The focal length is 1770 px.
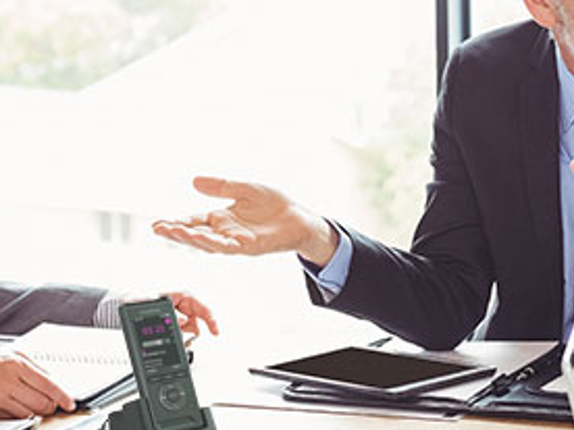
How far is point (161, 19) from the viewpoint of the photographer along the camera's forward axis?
4.21 m

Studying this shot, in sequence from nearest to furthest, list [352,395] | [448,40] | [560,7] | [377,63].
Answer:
[352,395] → [560,7] → [448,40] → [377,63]

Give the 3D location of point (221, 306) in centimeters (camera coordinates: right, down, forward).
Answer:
(-16, 22, 437)

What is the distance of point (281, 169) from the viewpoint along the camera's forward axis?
4.19 m

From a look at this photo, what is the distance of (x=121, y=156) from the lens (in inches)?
168

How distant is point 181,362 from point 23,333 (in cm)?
81

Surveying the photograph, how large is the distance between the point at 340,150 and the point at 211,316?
2.01 meters

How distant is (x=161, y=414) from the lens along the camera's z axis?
1.69 meters

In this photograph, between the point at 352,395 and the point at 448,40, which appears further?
the point at 448,40

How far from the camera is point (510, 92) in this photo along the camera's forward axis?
7.96 feet

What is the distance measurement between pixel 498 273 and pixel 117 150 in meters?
2.00

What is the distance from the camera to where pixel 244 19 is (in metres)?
4.07

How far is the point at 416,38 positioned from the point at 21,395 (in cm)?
201

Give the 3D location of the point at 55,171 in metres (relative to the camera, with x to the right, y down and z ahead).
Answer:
(-0.57, -0.11, 4.37)

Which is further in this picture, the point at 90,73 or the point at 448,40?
the point at 90,73

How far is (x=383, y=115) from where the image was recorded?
4100mm

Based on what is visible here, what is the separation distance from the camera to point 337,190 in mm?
4247

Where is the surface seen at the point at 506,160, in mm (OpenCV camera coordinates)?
(298, -73, 2391)

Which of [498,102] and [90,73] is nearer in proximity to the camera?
[498,102]

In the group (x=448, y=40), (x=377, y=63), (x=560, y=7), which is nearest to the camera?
(x=560, y=7)

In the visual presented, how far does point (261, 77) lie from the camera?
13.4 ft

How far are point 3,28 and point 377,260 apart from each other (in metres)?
2.29

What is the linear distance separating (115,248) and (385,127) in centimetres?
77
